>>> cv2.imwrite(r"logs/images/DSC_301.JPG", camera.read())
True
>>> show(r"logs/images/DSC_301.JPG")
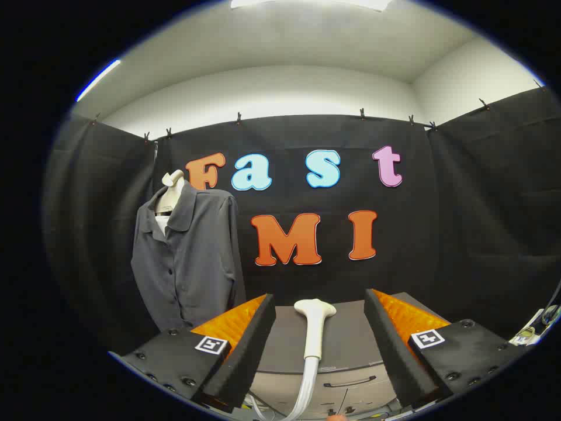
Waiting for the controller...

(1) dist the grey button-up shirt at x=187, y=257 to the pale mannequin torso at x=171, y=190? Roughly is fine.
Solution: About 259 mm.
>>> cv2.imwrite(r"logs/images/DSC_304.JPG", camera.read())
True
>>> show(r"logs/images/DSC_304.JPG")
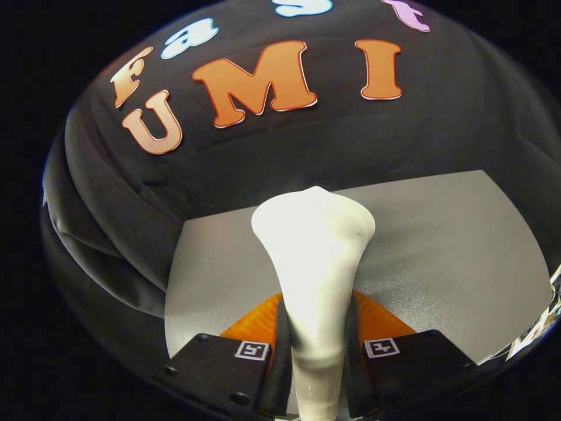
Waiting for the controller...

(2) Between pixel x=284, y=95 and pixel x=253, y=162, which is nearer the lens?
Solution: Pixel x=284, y=95.
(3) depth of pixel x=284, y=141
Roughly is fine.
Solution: About 757 mm.
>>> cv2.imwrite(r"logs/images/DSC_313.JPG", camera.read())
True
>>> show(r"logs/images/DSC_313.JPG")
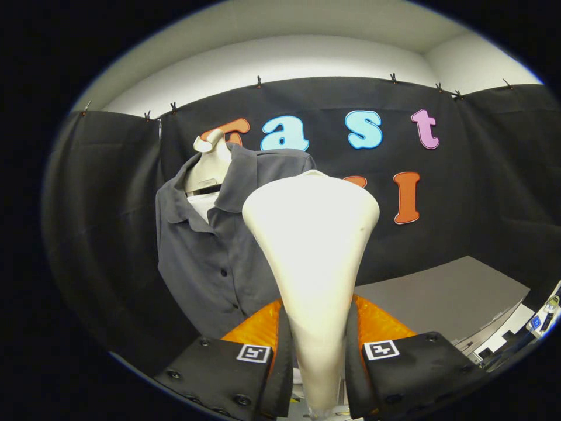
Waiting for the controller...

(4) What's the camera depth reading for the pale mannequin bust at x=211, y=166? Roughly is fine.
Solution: About 379 mm.
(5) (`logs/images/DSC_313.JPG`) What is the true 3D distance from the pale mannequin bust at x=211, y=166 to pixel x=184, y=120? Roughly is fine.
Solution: About 949 mm.
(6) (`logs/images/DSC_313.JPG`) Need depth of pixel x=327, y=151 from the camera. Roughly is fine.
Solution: About 926 mm.
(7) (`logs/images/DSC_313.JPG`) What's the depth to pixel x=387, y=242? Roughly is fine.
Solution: About 976 mm.
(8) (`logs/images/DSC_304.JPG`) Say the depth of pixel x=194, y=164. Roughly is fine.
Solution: About 818 mm.
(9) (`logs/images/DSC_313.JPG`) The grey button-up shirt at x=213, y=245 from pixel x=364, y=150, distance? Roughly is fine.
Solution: About 927 mm.
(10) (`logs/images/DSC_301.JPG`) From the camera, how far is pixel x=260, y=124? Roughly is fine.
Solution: About 1175 mm.
